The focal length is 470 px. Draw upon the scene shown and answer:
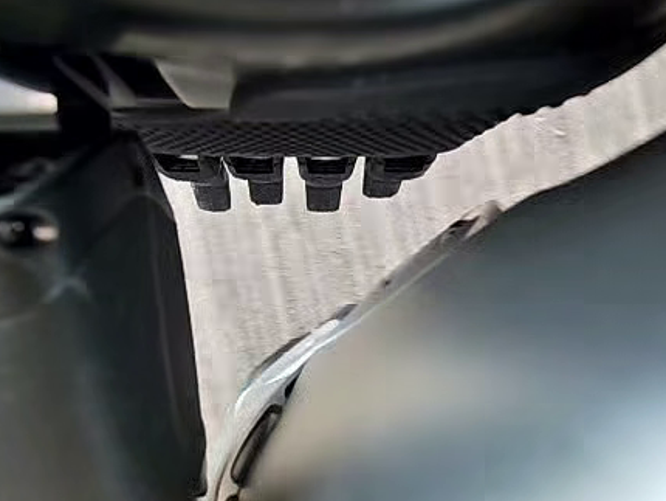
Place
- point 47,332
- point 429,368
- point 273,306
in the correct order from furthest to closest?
1. point 273,306
2. point 429,368
3. point 47,332

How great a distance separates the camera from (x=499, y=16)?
0.165ft

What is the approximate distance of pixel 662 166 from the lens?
0.207 ft

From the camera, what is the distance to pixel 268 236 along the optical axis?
2.147 feet

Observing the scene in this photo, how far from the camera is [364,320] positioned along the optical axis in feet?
0.272

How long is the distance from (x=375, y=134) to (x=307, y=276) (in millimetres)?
582

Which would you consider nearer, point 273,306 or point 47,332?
point 47,332

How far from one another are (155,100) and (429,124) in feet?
0.128

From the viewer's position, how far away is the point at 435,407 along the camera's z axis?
62 mm

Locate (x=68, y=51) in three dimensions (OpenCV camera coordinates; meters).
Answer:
(-0.028, -0.021, 0.049)

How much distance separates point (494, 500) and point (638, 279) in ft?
0.099

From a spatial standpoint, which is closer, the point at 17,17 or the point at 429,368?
the point at 17,17

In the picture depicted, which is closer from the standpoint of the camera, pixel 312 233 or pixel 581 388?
pixel 581 388

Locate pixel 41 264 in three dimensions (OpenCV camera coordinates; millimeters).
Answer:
(-29, 1, 44)

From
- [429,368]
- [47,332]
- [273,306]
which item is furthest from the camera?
[273,306]

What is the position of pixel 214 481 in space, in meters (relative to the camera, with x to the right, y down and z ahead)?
(-0.021, 0.041, 0.079)

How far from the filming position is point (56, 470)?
4.9 centimetres

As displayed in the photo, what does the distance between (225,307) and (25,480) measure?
60.4 cm

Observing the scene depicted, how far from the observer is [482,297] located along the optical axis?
6.8 cm

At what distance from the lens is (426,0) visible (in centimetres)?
4.9

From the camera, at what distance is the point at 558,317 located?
6.0 centimetres

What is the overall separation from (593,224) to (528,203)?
1.5 centimetres
